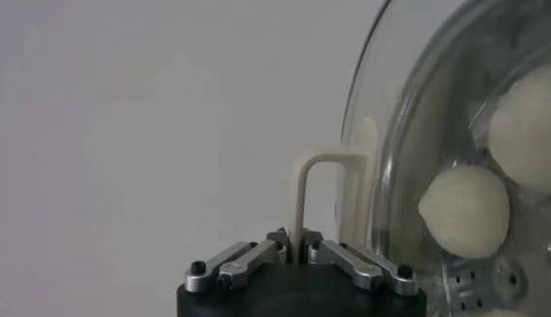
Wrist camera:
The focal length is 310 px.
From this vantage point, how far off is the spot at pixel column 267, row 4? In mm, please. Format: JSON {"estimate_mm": 430}
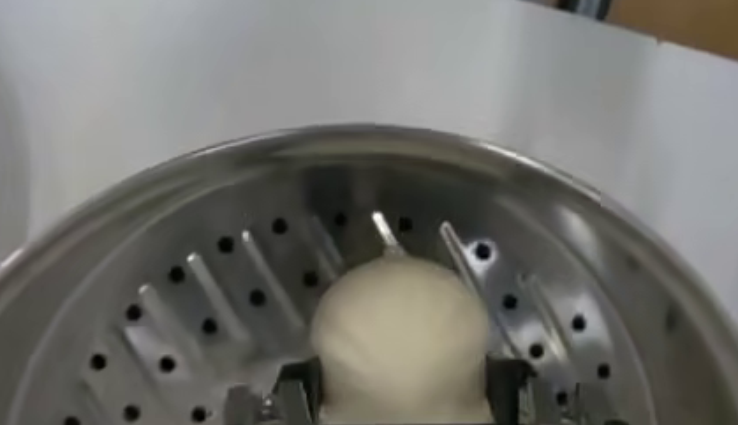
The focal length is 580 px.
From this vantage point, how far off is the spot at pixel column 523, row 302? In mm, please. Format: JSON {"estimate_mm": 245}
